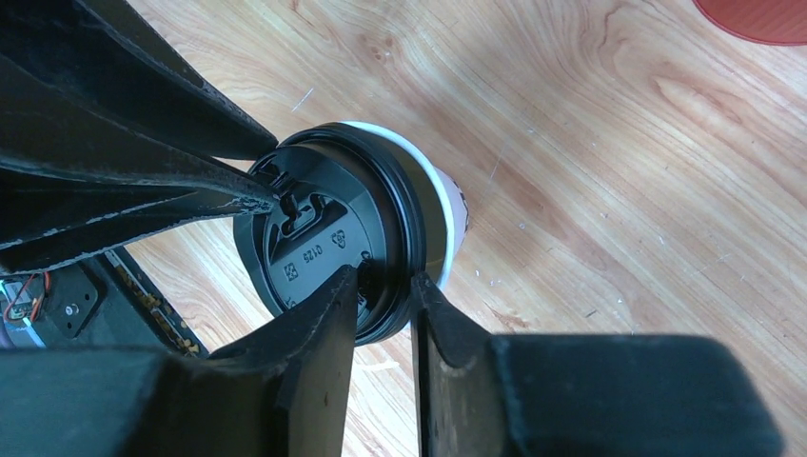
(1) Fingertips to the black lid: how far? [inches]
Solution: 1.0
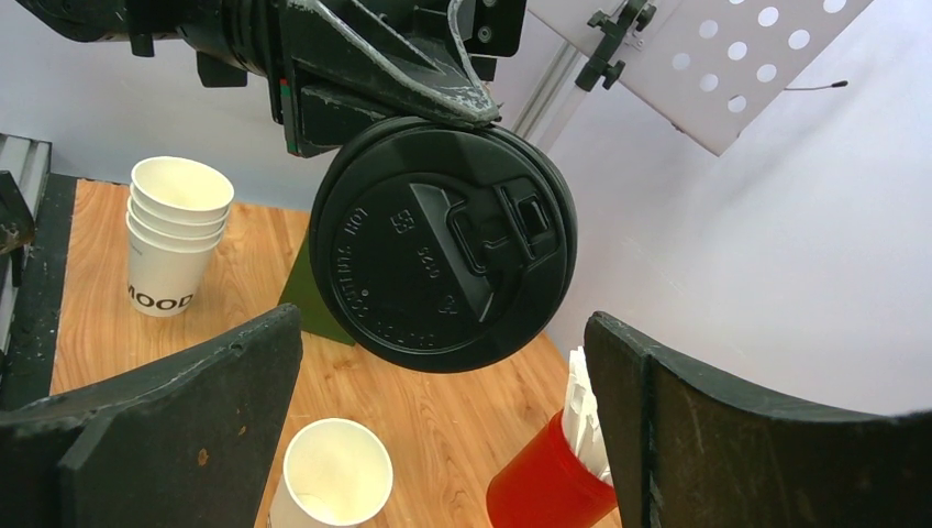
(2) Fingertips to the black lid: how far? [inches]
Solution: 1.2
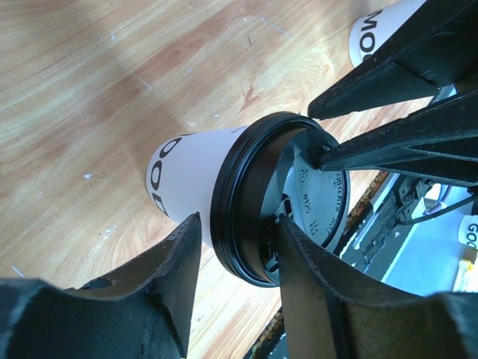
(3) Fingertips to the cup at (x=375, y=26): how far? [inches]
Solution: 11.2
